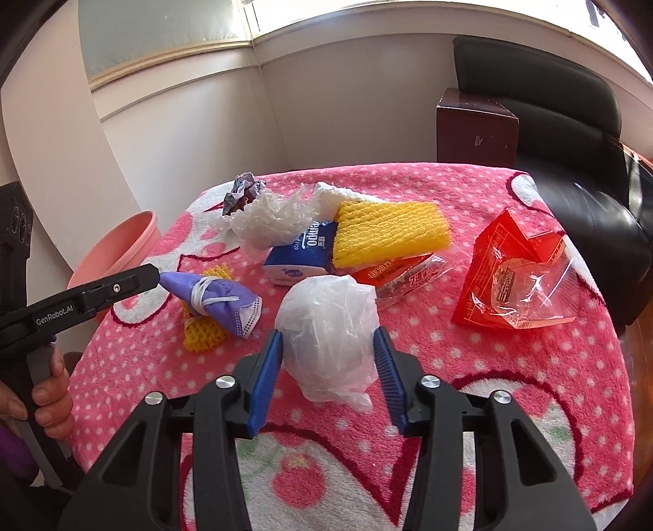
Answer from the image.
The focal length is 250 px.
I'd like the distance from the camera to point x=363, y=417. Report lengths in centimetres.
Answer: 12.1 centimetres
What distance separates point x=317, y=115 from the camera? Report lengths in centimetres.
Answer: 118.7 centimetres
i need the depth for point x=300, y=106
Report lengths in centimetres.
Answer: 117.5 centimetres
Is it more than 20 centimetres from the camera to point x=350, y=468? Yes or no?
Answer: no
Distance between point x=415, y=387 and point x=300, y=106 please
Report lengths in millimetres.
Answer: 1457 millimetres
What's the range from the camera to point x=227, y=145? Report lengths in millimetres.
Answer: 1058 millimetres
